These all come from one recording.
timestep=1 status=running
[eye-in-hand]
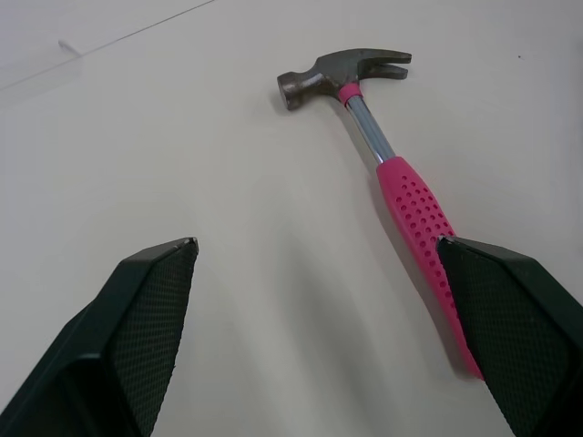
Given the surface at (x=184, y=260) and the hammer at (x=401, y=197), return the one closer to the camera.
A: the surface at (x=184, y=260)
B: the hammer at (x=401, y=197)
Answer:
A
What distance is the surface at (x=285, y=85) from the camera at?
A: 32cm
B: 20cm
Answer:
B
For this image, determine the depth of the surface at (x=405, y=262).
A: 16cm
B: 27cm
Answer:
A
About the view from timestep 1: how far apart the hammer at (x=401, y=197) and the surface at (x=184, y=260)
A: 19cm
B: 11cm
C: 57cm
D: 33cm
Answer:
B
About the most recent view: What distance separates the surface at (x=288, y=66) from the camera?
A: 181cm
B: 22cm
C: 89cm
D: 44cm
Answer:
B
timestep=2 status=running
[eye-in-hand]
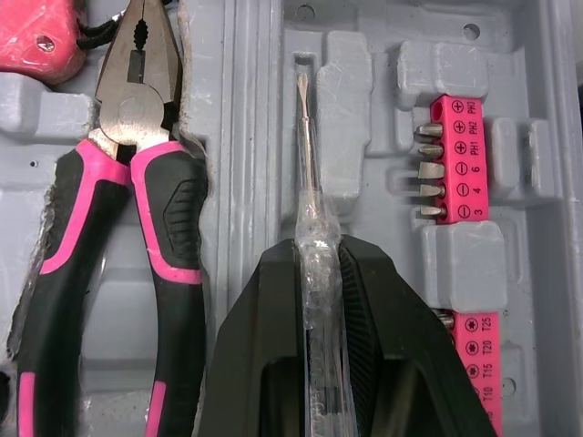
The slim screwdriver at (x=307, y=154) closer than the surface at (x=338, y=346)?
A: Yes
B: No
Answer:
B
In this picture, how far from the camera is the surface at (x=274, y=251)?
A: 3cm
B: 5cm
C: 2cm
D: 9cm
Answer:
D
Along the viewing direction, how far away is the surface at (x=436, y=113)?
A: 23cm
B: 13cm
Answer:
B
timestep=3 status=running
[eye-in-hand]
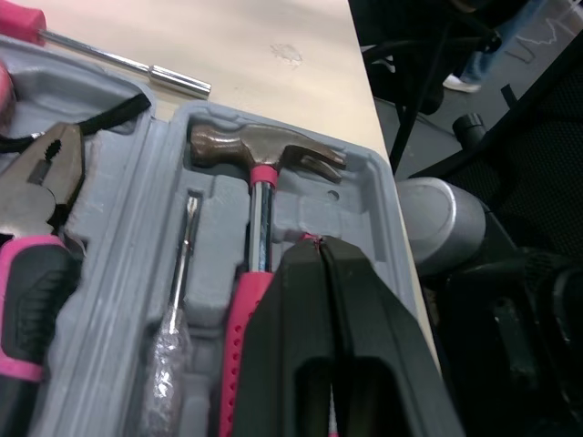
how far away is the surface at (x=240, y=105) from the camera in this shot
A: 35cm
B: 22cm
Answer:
B
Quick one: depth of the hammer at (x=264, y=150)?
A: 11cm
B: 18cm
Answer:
B
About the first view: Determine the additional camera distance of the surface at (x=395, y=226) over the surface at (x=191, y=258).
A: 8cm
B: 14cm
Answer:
A
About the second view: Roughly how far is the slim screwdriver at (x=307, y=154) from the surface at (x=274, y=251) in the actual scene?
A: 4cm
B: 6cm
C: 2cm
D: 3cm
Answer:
A
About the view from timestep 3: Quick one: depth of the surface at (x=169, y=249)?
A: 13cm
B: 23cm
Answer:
A
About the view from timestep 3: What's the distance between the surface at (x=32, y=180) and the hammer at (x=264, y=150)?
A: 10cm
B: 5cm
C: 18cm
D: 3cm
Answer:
A
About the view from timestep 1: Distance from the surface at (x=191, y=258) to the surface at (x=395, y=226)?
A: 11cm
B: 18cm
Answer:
A
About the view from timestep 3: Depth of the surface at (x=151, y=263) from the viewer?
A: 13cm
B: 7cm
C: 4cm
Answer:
A
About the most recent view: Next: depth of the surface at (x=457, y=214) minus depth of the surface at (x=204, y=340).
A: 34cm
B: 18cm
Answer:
B
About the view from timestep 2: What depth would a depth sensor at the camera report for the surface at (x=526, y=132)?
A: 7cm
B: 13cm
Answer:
B
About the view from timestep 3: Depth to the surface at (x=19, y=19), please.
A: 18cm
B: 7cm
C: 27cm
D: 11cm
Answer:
A
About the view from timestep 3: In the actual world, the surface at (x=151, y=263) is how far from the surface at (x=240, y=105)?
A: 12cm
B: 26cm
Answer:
A
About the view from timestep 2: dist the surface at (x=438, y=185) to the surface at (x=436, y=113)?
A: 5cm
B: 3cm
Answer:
B
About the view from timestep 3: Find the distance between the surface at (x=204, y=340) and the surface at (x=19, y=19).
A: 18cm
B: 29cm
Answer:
A
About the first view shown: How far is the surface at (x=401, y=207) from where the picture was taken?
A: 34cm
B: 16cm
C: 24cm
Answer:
B
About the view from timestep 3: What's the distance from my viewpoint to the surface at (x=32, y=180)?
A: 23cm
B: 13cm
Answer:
B
